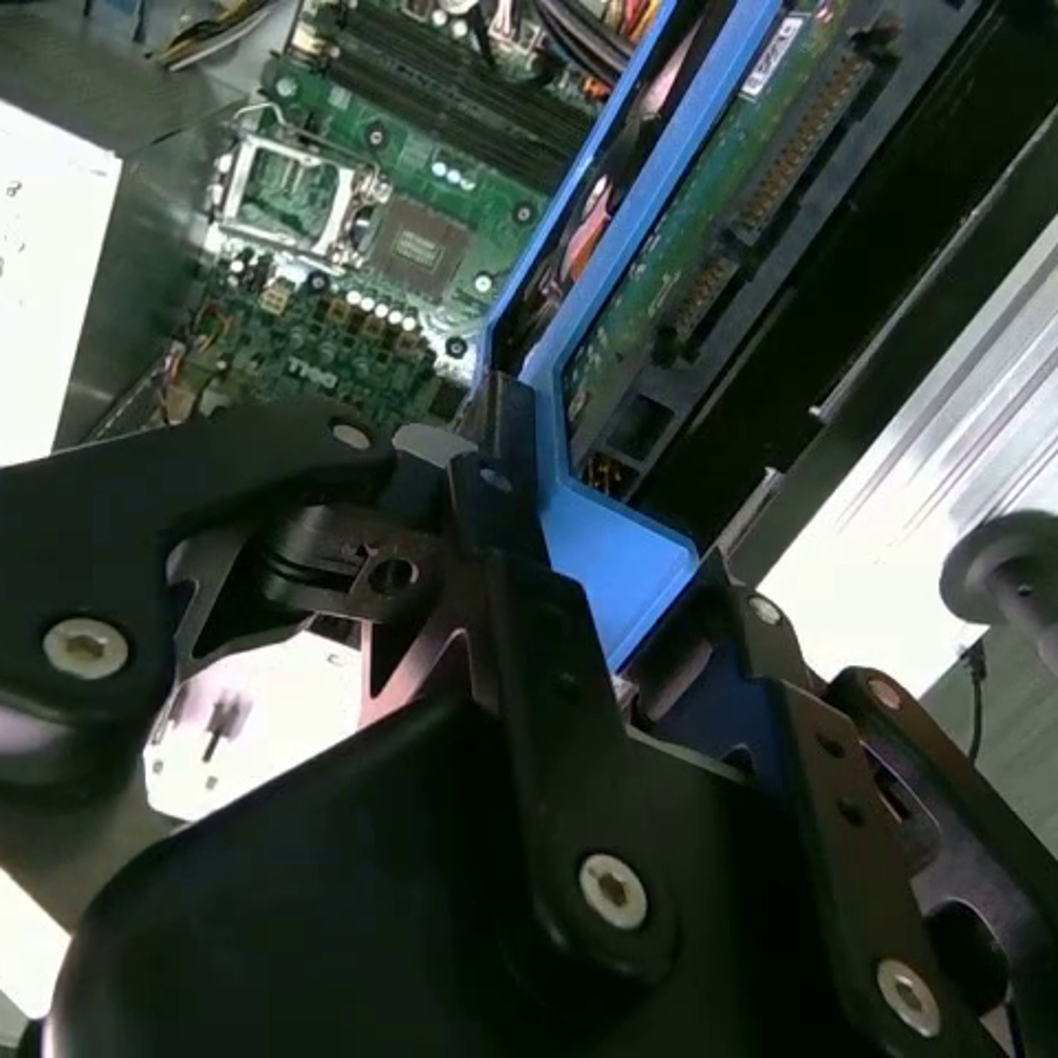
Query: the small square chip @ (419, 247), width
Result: 0.040 m.
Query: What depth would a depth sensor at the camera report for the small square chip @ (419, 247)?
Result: 0.414 m.
